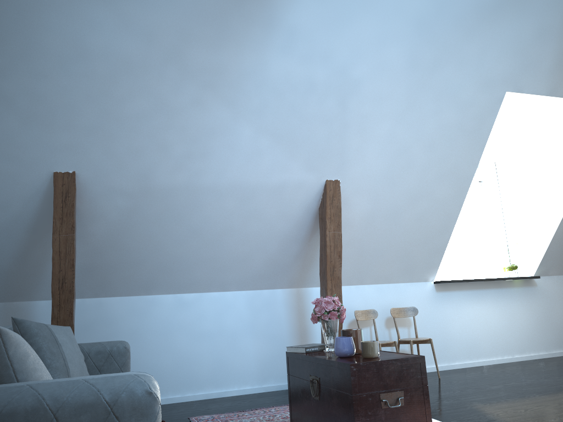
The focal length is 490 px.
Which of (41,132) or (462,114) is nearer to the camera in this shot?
(41,132)

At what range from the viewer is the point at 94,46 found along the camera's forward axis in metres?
3.30

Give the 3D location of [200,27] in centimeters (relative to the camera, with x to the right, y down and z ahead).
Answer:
(-57, -130, 344)

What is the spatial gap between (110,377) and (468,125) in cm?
406

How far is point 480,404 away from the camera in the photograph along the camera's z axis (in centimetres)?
353

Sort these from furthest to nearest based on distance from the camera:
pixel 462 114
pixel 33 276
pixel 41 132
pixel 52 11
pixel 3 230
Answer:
pixel 462 114
pixel 33 276
pixel 3 230
pixel 41 132
pixel 52 11

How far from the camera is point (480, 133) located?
15.2 feet

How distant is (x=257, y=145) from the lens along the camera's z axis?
401cm

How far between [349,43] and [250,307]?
2554 mm

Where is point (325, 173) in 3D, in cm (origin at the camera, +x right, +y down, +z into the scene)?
(39, -33, 433)

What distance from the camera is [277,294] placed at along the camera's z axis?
4.83 m

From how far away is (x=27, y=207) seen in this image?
3708 millimetres

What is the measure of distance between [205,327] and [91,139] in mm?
1991

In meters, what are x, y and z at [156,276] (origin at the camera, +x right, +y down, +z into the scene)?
(-1.11, 0.59, 4.35)

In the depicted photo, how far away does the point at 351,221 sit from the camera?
184 inches

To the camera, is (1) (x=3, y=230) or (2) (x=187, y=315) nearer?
(1) (x=3, y=230)

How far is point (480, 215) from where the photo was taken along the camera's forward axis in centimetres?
2097

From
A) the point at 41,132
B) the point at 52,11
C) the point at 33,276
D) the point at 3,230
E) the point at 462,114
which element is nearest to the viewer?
the point at 52,11

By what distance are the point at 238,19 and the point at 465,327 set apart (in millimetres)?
4084

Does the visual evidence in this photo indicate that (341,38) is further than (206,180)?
No

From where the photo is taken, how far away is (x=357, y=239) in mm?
4824

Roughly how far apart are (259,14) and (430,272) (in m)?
3.33

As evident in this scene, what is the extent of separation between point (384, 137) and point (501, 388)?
234 centimetres
